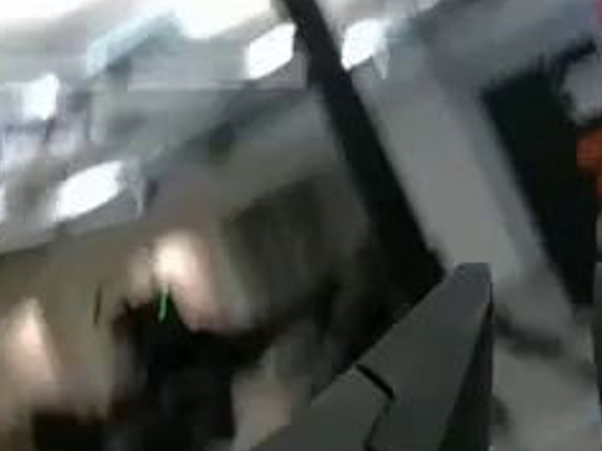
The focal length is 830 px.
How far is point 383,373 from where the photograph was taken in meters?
0.075

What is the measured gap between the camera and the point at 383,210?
80.0 centimetres

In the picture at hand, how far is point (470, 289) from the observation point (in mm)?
94

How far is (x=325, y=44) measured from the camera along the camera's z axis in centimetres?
80.6

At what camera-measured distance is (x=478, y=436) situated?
8.3 centimetres

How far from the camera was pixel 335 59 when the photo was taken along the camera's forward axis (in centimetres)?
80.5
